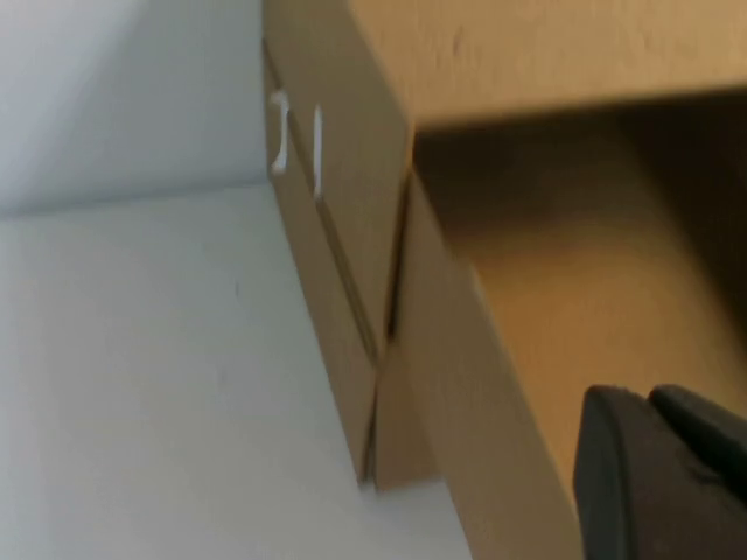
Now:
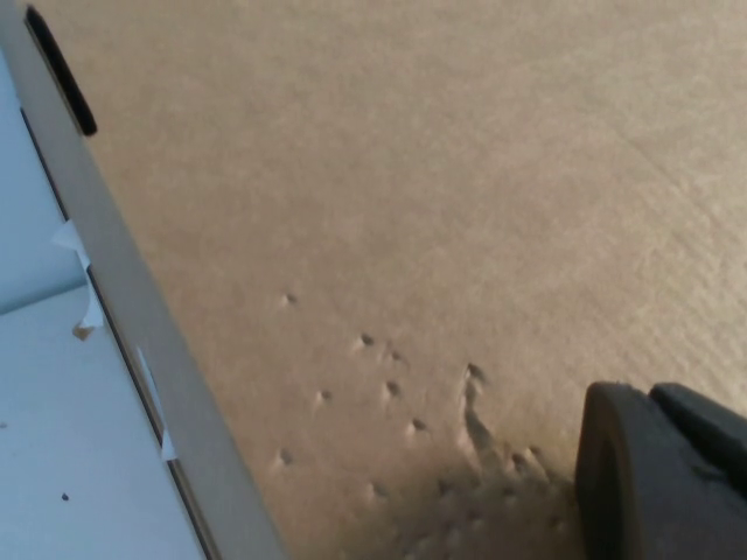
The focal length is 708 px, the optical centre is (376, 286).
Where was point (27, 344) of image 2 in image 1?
[235, 200]
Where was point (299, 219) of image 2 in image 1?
out of view
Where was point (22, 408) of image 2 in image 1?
[227, 233]
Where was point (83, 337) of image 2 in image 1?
[270, 202]
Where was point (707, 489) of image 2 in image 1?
on the gripper
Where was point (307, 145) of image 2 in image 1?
out of view
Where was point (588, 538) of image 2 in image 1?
on the gripper
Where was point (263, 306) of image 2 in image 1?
out of view
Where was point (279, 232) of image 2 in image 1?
out of view
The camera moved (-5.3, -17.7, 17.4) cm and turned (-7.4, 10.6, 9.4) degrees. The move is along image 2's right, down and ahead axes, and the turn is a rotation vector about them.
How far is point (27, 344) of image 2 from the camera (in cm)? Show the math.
In image 1: (235, 200)
Lens distortion: small
Corrected for the turn = (235, 200) rotated by (7.4, -10.6, -9.4) degrees = (66, 135)
Parallax in y = 135 - 344 = -209 px
Pixels from centre = 135 - 286 = -151 px
Depth = (focal length * move down - pixels from centre * move ahead) / parallax = (708 * (-17.7) - (-151) * 17.4) / (-209) = (-12531.6 - (-2627.4)) / (-209) = -9904.2 / (-209) = 47.4 cm
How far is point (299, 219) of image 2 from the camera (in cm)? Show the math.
In image 1: out of view, so can't triangulate
Estimated depth ≈ 14.6 cm
